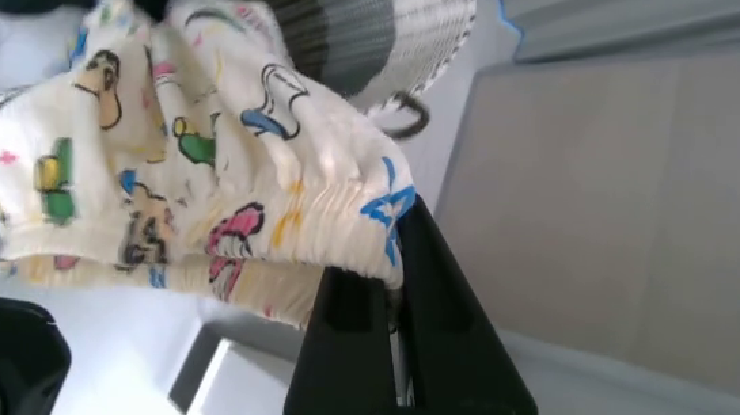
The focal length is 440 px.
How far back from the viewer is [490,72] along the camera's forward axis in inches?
56.25

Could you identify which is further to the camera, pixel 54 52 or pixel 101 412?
pixel 101 412

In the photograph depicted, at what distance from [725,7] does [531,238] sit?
2.595 feet

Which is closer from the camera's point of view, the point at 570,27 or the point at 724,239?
the point at 724,239

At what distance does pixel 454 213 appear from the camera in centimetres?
129.0

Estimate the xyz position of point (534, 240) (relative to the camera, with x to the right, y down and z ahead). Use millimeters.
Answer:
(410, 84, 1131)

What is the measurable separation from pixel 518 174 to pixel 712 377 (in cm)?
60.3

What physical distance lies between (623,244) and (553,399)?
0.377 meters

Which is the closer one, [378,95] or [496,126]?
[378,95]

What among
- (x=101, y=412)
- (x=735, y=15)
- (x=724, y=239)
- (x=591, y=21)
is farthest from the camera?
(x=591, y=21)

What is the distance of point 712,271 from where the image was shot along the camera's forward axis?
2.954 feet

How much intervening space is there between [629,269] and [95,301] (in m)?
1.073

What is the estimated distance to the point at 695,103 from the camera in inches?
41.02

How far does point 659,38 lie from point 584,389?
103.1 cm

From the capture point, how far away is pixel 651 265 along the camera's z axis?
96.6 centimetres

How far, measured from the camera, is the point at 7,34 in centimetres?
61.9

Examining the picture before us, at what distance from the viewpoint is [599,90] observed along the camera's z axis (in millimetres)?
1191

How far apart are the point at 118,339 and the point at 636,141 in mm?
1204

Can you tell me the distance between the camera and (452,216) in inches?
50.73

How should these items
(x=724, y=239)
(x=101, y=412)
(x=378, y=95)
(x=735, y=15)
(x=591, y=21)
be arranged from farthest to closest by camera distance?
(x=591, y=21) > (x=735, y=15) > (x=724, y=239) > (x=101, y=412) > (x=378, y=95)

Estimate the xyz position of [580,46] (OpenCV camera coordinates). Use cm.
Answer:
(68.3, -52.5, 146.9)

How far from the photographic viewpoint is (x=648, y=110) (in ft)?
3.600

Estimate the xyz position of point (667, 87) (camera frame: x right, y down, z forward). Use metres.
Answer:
(0.713, -0.290, 1.093)
